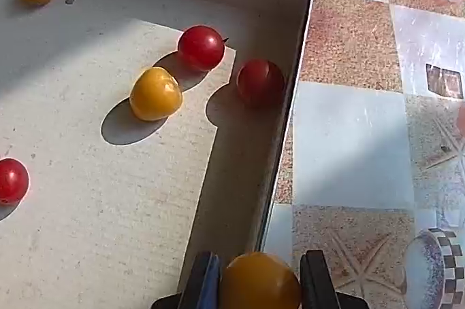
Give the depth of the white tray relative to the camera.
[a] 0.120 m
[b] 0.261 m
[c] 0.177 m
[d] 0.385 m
c
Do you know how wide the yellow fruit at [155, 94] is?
0.024 m
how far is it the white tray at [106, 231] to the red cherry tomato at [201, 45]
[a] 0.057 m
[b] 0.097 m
b
